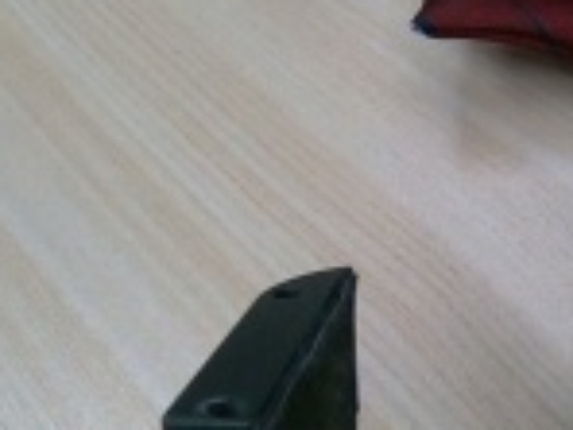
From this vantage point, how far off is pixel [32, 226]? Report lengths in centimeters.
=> 19.3
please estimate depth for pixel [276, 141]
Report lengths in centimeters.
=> 18.1
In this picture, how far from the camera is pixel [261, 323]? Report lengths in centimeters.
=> 8.7
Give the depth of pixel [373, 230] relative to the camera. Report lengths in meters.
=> 0.162
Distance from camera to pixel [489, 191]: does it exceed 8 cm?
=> yes
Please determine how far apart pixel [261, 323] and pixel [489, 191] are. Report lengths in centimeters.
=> 8.2
